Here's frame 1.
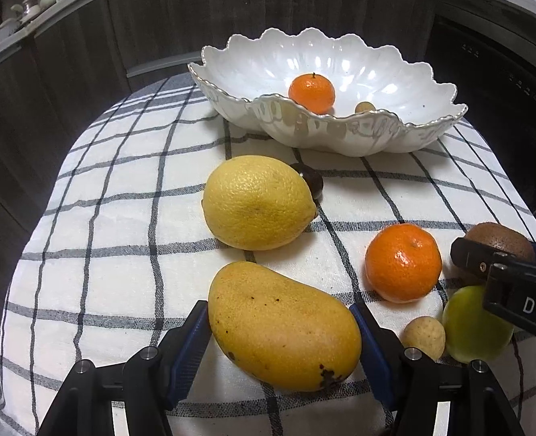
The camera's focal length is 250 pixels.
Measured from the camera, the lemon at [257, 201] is 118mm away.
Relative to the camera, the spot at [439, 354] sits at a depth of 90mm.
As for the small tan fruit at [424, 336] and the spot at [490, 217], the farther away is the spot at [490, 217].
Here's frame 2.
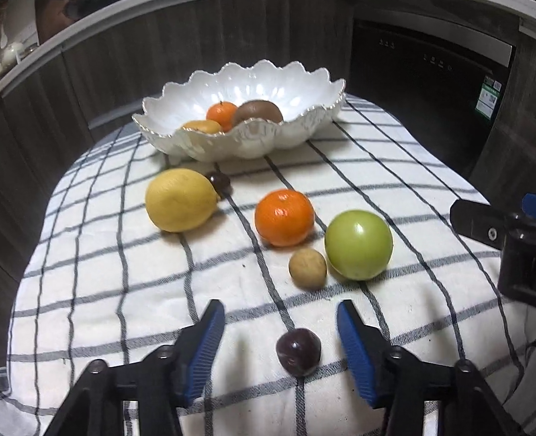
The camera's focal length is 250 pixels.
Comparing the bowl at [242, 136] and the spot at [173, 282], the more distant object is the bowl at [242, 136].
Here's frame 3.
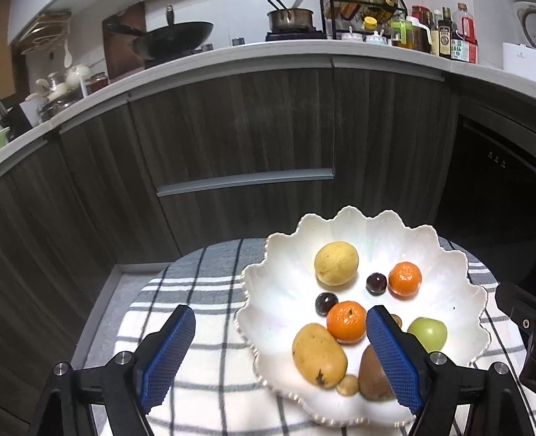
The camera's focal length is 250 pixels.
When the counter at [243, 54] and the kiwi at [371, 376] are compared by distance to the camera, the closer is the kiwi.
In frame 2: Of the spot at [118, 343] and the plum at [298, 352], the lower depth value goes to the plum at [298, 352].
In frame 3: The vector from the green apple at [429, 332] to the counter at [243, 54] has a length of 670mm.
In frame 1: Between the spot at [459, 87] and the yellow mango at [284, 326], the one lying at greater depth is the spot at [459, 87].
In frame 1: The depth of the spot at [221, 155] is 213mm.
